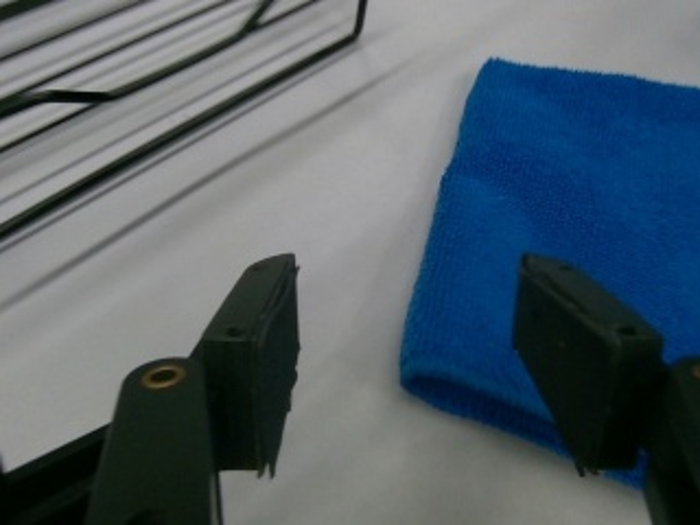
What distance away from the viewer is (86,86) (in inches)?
7.87

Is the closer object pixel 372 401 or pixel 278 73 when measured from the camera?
pixel 372 401

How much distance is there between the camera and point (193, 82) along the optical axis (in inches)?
8.15

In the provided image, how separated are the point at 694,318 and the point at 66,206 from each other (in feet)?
0.758

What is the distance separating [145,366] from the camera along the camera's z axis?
70 millimetres

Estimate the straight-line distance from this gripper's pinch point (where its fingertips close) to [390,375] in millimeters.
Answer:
53

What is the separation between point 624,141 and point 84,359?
22.3 centimetres

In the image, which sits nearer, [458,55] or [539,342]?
[539,342]

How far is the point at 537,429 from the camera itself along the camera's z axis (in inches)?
5.72

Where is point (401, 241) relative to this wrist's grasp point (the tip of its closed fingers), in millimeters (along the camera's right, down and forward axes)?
(8, -15, 67)

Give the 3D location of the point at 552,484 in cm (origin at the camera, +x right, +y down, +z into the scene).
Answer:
(6.3, 6.9, 14.6)

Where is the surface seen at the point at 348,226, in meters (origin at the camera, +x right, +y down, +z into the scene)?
(0.000, -0.014, 0.181)

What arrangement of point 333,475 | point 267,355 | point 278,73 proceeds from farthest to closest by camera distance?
point 278,73
point 333,475
point 267,355

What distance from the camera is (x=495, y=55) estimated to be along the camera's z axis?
233mm

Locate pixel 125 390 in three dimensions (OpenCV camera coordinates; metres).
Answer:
(-0.030, 0.017, 0.064)

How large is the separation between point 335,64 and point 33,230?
142mm

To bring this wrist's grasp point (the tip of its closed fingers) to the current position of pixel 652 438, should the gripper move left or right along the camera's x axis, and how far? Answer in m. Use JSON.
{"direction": "right", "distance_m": 0.033}

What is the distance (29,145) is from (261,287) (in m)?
0.154

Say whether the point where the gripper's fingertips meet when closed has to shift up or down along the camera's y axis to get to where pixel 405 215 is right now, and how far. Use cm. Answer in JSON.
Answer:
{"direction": "up", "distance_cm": 2.6}

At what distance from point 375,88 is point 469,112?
0.044 m

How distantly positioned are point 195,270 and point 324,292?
46 mm

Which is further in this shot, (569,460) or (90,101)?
(90,101)

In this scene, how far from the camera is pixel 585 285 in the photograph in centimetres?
8.6

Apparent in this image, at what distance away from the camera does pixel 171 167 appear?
186mm

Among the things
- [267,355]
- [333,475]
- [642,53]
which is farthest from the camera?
[642,53]

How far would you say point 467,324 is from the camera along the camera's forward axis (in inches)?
6.05

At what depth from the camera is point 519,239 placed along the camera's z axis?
0.173 metres
